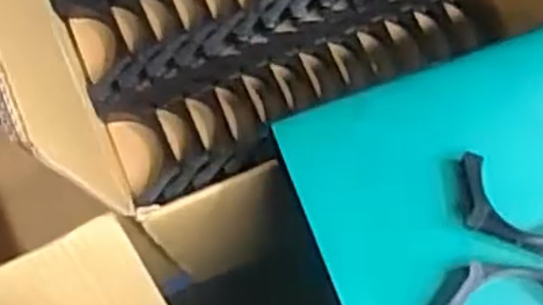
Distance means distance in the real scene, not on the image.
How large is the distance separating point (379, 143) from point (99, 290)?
23.3 cm

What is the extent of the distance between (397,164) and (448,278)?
7.7cm

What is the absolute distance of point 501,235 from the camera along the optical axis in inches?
19.49

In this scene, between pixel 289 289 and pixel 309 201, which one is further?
pixel 289 289

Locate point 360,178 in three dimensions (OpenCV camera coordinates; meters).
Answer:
(0.056, 0.016, 0.532)

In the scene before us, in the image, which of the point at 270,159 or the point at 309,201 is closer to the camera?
the point at 309,201

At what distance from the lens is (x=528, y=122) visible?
519mm

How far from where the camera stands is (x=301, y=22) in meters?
0.66

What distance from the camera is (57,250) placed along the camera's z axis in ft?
1.94

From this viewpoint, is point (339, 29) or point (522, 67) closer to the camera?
point (522, 67)

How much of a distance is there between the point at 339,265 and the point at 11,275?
0.23 meters

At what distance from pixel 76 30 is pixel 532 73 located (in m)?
0.35

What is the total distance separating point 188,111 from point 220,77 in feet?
0.11

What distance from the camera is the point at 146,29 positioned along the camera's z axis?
676 mm

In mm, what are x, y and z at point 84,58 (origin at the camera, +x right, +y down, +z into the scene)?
(-145, -72, 682)

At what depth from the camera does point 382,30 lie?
653 mm

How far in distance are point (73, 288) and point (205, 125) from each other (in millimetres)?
151

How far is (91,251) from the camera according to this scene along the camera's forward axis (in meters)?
0.60

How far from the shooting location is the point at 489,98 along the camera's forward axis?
0.53m

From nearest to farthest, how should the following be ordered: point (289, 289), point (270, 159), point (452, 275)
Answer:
point (452, 275), point (270, 159), point (289, 289)

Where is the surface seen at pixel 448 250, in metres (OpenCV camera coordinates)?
(0.107, 0.059, 0.512)

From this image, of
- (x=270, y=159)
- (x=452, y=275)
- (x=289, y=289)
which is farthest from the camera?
(x=289, y=289)

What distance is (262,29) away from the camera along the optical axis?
0.66 m
